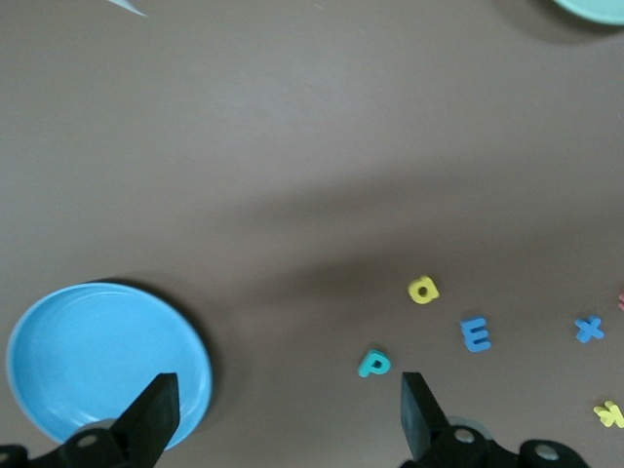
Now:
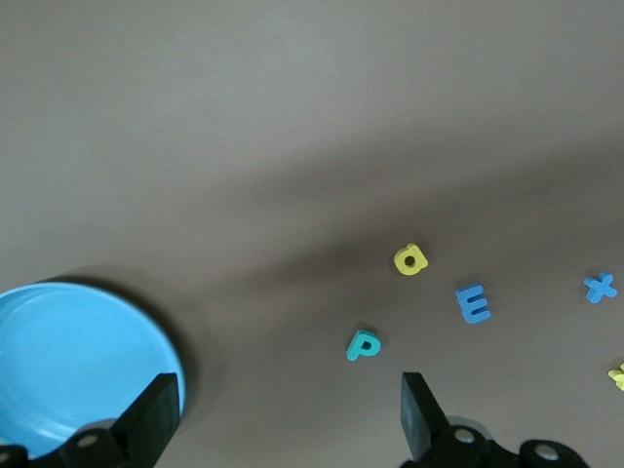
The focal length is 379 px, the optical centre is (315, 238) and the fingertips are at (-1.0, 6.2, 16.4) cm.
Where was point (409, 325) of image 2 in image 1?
[418, 349]
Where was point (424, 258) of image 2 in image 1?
[436, 290]
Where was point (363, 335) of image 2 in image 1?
[375, 354]
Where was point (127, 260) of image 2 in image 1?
[170, 268]
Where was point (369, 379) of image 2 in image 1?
[376, 396]
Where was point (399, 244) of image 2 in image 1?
[414, 275]
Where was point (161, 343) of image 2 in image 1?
[193, 346]
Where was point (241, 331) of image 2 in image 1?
[264, 340]
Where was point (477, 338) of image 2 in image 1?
[477, 366]
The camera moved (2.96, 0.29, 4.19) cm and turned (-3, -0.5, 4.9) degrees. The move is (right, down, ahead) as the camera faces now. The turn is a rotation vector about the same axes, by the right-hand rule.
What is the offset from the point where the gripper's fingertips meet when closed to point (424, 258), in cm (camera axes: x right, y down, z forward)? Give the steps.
Same point in image 1: (436, 290)
Lens distortion: small
Corrected for the turn = (436, 290) rotated by (3, 0.5, -4.9) degrees = (442, 259)
Disparity in x = 442 - 424 = 18 px
Pixels from centre = 442 - 315 = 127 px
Depth = (focal length * move right - pixels from centre * move ahead) / disparity = (379 * 2.96 - 127 * 4.19) / 18 = (1121.84 - 532.13) / 18 = 589.71 / 18 = 32.8 cm
Right of the camera = (x - centre x) * depth / focal length = (424 - 315) * 32.8 / 379 = 9.4 cm
Down from the camera = (y - centre y) * depth / focal length = (258 - 238) * 32.8 / 379 = 1.7 cm
Offset = (right, down, depth) - fingertips = (9.4, 1.7, 32.8) - (-1.0, 6.2, 16.4) = (10.4, -4.5, 16.4) cm
Between the fingers? no
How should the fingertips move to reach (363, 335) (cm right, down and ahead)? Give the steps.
Same point in image 1: (375, 354)
Lens distortion: small
Corrected for the turn = (375, 354) rotated by (3, 0.5, -4.9) degrees = (386, 327)
Disparity in x = 386 - 363 = 23 px
Pixels from centre = 386 - 315 = 71 px
Depth = (focal length * move right - pixels from centre * move ahead) / disparity = (379 * 2.96 - 71 * 4.19) / 23 = (1121.84 - 297.49) / 23 = 824.35 / 23 = 35.8 cm
Right of the camera = (x - centre x) * depth / focal length = (363 - 315) * 35.8 / 379 = 4.5 cm
Down from the camera = (y - centre y) * depth / focal length = (335 - 238) * 35.8 / 379 = 9.2 cm
Offset = (right, down, depth) - fingertips = (4.5, 9.2, 35.8) - (-1.0, 6.2, 16.4) = (5.5, 3.0, 19.4) cm
Between the fingers? no
